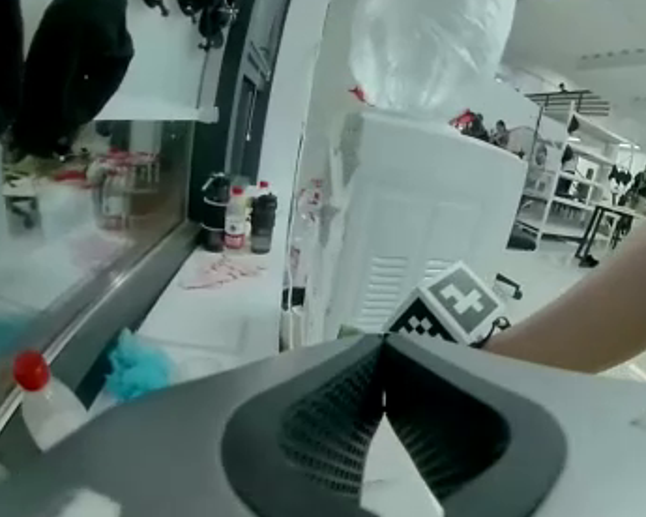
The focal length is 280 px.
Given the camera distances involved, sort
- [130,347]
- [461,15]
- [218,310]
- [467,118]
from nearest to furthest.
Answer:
[461,15]
[467,118]
[130,347]
[218,310]

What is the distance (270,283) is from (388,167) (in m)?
0.579

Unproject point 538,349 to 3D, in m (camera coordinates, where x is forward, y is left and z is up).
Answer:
(0.191, -0.169, -0.083)

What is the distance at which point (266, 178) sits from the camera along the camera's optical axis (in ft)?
6.103

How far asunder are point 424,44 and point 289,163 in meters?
1.635

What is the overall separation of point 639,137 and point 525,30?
2912 mm

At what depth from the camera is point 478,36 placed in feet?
0.853

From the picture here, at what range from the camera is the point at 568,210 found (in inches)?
121.05

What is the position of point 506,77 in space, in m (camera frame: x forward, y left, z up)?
(3.335, -2.939, 2.871)

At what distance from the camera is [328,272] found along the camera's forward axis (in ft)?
1.349

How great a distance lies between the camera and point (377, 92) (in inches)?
12.85

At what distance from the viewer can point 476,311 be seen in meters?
0.221

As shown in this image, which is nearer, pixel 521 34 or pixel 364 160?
pixel 364 160

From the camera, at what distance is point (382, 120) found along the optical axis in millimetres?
294

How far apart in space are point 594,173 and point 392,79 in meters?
4.677

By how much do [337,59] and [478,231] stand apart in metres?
1.755

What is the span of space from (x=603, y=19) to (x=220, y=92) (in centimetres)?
391.8

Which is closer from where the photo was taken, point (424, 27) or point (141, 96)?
point (424, 27)

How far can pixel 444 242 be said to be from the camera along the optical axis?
37.7 centimetres

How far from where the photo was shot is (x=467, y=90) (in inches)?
12.39

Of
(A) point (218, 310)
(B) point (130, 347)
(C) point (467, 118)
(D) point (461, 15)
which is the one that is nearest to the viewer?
(D) point (461, 15)

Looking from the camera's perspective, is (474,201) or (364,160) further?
(474,201)

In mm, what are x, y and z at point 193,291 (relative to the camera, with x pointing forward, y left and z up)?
(708, 320, -88)
